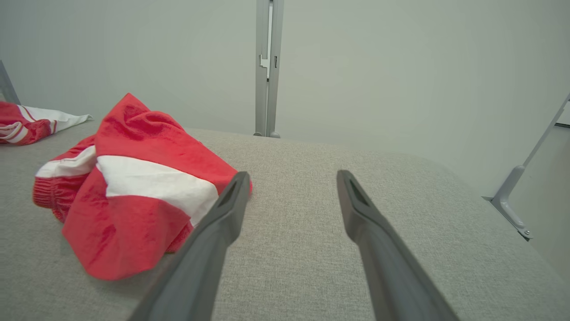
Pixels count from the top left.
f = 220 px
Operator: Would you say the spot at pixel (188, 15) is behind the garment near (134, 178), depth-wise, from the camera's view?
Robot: yes
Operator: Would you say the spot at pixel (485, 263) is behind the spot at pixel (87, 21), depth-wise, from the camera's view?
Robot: no
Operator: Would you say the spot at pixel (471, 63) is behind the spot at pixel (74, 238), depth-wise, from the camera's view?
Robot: yes
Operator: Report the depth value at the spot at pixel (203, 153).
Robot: 25.6 centimeters
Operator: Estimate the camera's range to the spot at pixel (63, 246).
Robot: 20.7 centimeters
